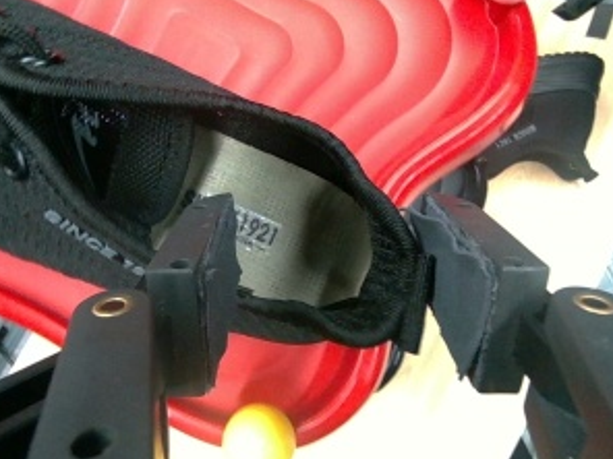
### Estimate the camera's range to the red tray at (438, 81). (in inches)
9.4 inches

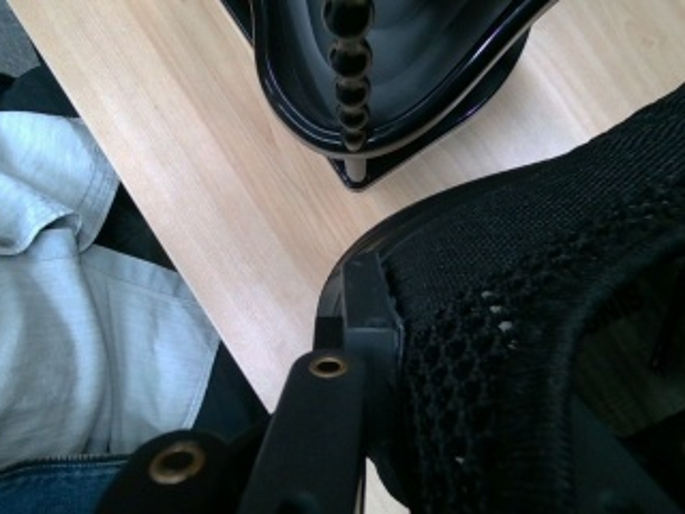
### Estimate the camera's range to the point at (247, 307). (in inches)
14.7 inches

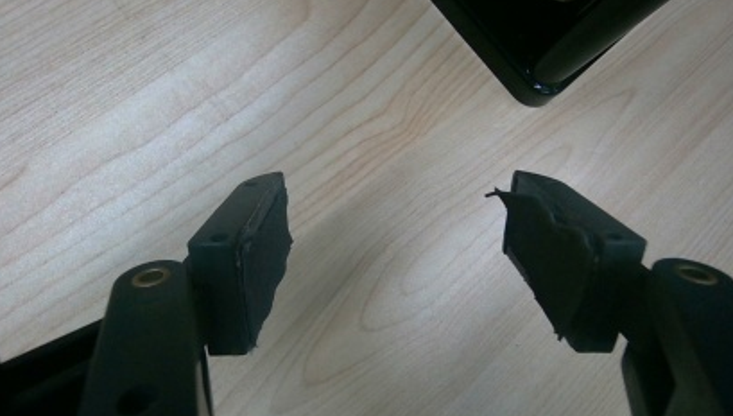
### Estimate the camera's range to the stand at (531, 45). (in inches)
6.7 inches

